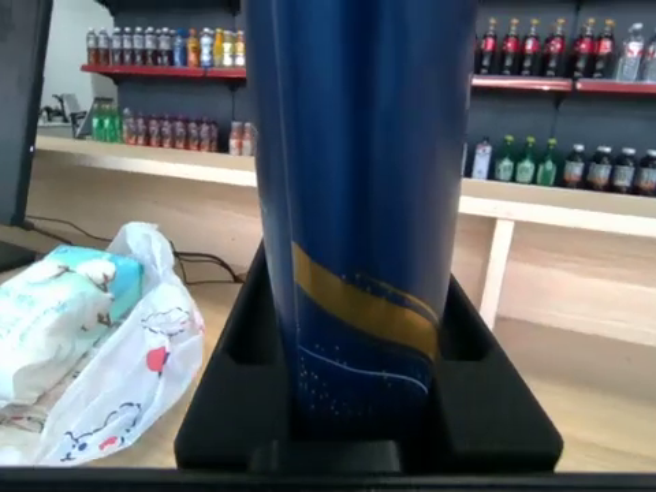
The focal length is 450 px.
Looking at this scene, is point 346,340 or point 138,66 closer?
point 346,340

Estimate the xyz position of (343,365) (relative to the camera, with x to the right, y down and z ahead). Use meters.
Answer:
(0.002, 0.017, 0.065)

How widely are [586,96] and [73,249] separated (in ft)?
6.572

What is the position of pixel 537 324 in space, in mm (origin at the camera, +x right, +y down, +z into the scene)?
(271, 102, 590)

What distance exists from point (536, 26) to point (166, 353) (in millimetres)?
1929

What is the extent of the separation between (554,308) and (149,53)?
216.3 cm

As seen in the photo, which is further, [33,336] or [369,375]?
[33,336]

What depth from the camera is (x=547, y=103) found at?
1.916 metres

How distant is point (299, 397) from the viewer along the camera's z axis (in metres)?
0.070

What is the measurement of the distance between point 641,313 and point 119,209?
80.0 centimetres

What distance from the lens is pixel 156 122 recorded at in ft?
7.424

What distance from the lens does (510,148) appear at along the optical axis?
6.360 ft

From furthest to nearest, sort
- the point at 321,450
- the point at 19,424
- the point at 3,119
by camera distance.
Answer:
the point at 3,119
the point at 19,424
the point at 321,450

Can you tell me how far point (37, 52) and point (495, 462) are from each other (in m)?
0.640

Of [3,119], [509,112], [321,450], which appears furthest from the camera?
[509,112]

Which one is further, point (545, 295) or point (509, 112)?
point (509, 112)

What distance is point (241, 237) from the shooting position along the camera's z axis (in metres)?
0.714

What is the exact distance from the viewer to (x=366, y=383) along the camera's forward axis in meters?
0.066

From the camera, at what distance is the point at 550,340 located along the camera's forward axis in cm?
55.4

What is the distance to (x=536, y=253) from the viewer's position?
0.571 metres

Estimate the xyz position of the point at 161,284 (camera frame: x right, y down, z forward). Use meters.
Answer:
(-0.180, 0.042, 0.477)

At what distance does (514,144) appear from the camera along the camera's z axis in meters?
1.959

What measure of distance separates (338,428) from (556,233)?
22.10 inches
